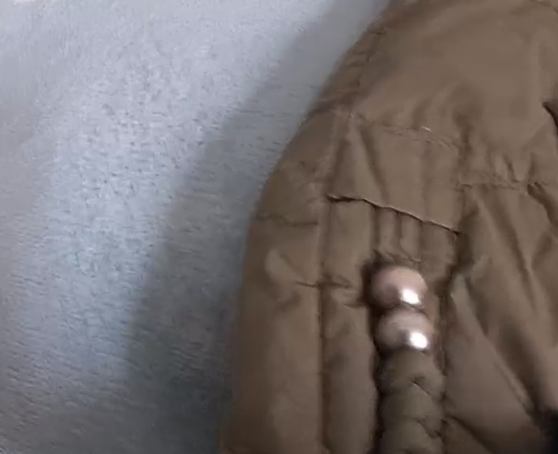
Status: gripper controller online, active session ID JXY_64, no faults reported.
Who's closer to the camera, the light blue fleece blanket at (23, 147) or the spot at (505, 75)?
the spot at (505, 75)

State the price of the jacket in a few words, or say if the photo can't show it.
Can't tell from the photo

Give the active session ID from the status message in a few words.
JXY_64

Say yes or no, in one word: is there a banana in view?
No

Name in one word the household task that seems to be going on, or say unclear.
Unclear

